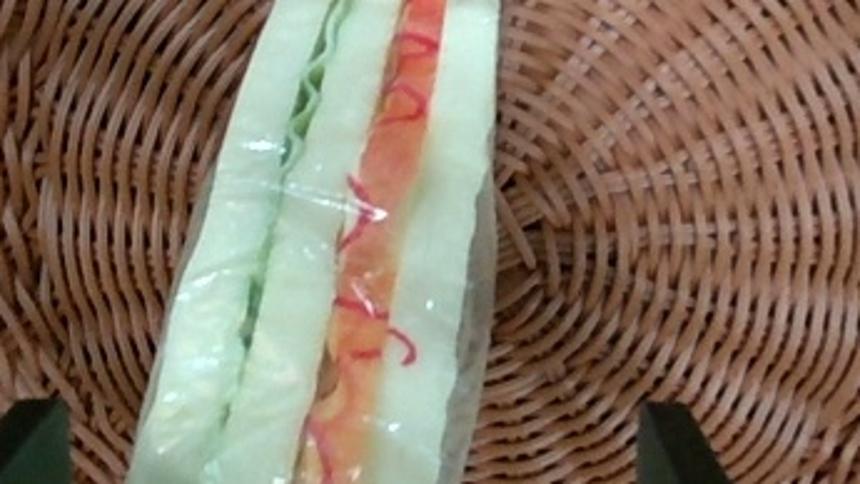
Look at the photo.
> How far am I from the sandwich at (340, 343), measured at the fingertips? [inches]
0.5 inches
